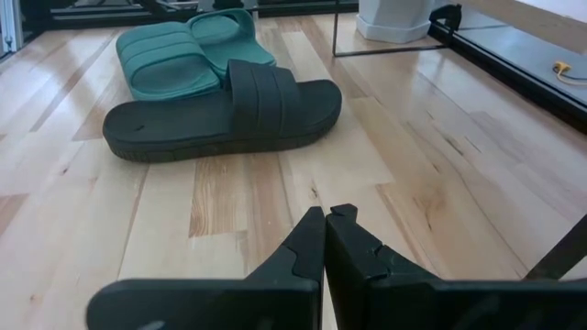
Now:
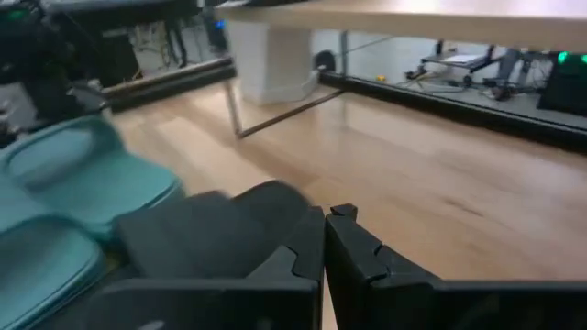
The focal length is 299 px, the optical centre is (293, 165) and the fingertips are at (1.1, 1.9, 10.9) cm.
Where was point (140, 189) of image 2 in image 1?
[251, 59]
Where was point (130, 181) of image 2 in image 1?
[249, 55]
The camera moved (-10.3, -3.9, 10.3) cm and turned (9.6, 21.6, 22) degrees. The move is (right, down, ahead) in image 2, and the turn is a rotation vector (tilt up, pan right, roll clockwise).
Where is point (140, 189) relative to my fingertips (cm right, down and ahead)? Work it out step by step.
Same point in image 1: (251, 59)
Lens distortion: small
With the camera's turn undone = (251, 59) rotated by (-9.6, -21.6, -22) degrees = (97, 149)
Shift in x = 97 - 140 = -43 px
Pixels from centre = 97 - 293 = -196 px
Depth = (focal length * move right - pixels from centre * move ahead) / shift = (299 * (-10.3) - (-196) * 10.3) / (-43) = (-3079.7 - (-2018.8)) / (-43) = -1060.9 / (-43) = 24.7 cm
Right of the camera = (x - centre x) * depth / focal length = (140 - 293) * 24.7 / 299 = -12.6 cm
Down from the camera = (y - centre y) * depth / focal length = (189 - 165) * 24.7 / 299 = 2.0 cm
Offset = (right, down, depth) - fingertips = (-12.6, 2.0, 24.7) - (1.1, 1.9, 10.9) = (-13.7, 0.1, 13.8) cm
Between the fingers? no
